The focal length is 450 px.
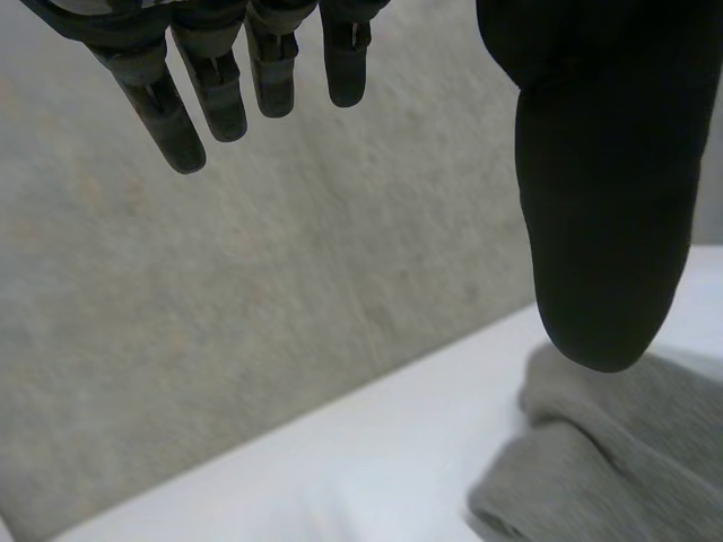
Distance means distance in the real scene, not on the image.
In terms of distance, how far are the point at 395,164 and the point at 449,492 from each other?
1.654ft

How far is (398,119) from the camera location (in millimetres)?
742

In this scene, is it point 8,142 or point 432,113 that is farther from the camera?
point 432,113

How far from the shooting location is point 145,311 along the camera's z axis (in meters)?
0.643

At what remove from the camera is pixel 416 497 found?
18.60 inches

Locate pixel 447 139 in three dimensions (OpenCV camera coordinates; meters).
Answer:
(0.149, -0.237, 0.774)

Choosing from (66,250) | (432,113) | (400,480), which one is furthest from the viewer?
(432,113)

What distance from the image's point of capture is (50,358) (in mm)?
610

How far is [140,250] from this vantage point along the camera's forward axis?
25.01 inches

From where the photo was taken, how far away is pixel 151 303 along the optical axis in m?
0.645

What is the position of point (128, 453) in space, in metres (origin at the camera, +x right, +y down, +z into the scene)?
(-0.346, 0.264, 0.649)

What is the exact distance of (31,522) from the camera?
2.024ft

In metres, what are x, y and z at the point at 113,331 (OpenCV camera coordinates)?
(-0.357, 0.081, 0.632)

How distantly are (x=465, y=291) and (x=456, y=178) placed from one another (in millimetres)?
203

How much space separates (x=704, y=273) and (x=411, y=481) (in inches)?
24.07

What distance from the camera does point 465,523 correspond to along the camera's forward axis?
0.423 meters

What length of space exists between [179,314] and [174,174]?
20.6 centimetres

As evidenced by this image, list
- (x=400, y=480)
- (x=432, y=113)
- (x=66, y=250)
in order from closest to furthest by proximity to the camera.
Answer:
1. (x=400, y=480)
2. (x=66, y=250)
3. (x=432, y=113)

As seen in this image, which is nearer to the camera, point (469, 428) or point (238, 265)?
point (469, 428)

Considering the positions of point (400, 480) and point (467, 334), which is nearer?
point (400, 480)

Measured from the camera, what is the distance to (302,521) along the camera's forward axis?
486 millimetres

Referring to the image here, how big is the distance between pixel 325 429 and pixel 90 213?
453mm

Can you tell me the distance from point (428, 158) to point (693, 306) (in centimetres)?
47.2
